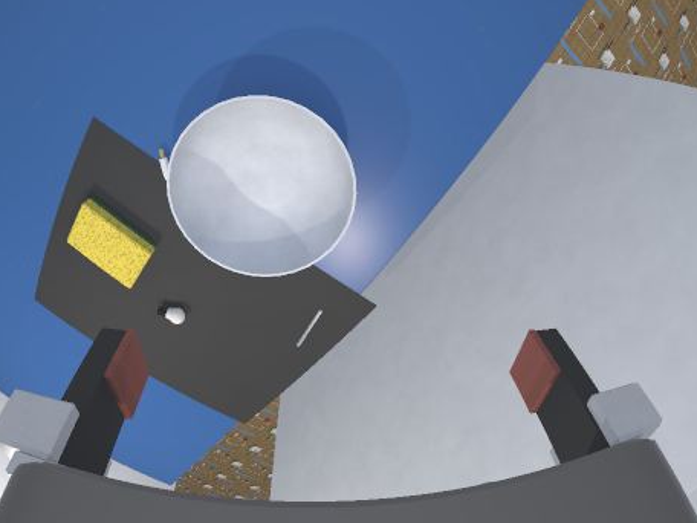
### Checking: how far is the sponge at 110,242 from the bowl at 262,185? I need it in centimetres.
~21.5 centimetres.

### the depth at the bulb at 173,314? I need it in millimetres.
~480 millimetres.

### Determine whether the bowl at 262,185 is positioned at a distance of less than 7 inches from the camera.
No.

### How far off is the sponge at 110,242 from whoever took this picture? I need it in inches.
~16.2 inches.

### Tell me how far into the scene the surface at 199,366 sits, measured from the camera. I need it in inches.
~22.0 inches.

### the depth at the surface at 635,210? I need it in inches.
~19.3 inches.

